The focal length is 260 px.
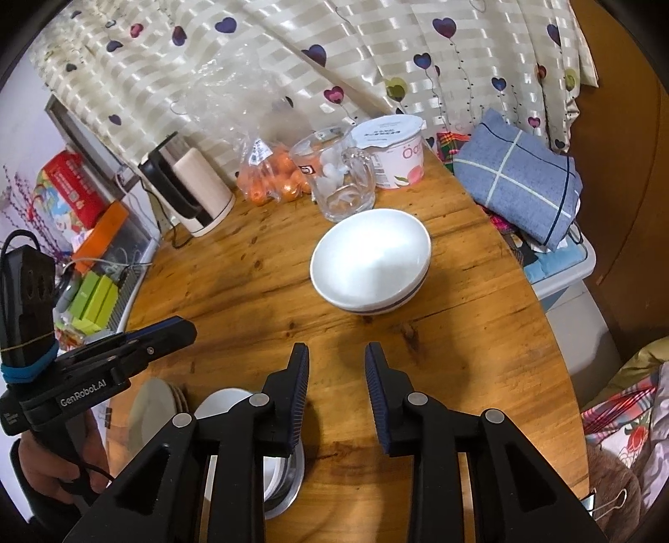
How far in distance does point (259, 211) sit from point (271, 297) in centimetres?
23.5

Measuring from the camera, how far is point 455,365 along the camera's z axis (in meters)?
0.196

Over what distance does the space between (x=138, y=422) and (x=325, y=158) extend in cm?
46.7

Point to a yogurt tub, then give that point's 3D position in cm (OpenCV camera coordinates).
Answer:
(393,150), at (7.7, -17.2, 29.6)

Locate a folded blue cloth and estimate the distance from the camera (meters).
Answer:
[519,184], 0.443 meters

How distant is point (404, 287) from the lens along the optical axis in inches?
7.43

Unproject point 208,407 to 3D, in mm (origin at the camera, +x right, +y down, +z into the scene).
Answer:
(-118, 116, 201)

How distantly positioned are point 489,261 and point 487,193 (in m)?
0.375

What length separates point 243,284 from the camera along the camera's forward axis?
0.371 metres

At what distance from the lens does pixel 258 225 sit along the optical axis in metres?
0.454

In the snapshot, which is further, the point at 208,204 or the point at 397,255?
the point at 208,204

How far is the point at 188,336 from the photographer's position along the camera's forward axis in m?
0.157

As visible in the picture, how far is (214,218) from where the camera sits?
1.742 ft

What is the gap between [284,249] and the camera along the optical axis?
1.239 feet

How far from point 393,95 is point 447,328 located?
23.60 inches

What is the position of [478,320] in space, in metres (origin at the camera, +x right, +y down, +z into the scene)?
(0.133, 0.034, 0.208)

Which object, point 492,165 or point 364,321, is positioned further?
point 492,165

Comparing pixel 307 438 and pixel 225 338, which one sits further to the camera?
pixel 225 338

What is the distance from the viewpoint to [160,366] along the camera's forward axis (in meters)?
0.350

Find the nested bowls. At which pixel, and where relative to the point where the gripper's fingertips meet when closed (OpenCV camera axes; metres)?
[276,472], offset (-0.044, 0.104, 0.020)
